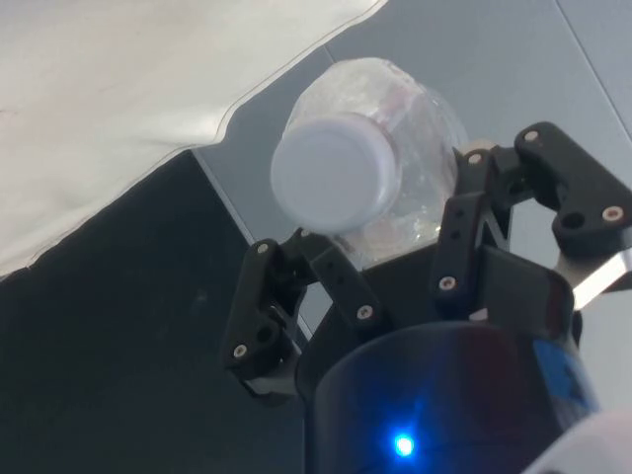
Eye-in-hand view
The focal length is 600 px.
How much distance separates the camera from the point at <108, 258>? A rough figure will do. ~1.04 meters
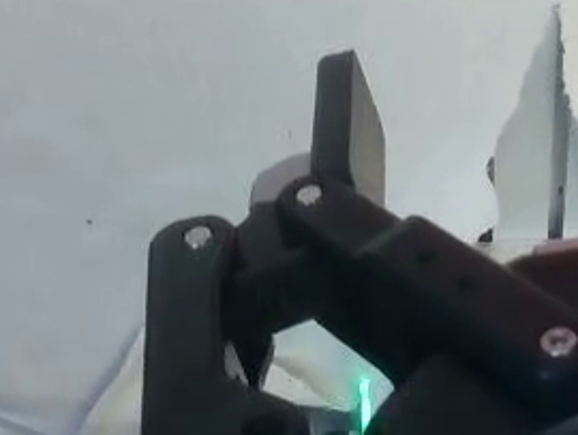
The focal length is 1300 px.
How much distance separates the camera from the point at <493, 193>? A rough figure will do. ~0.70 meters
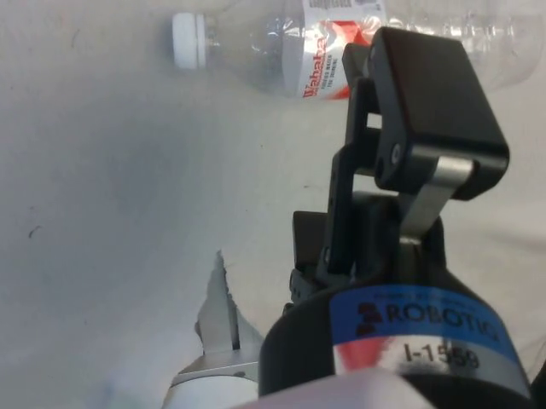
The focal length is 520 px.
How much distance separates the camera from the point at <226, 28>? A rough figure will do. ~0.34 meters
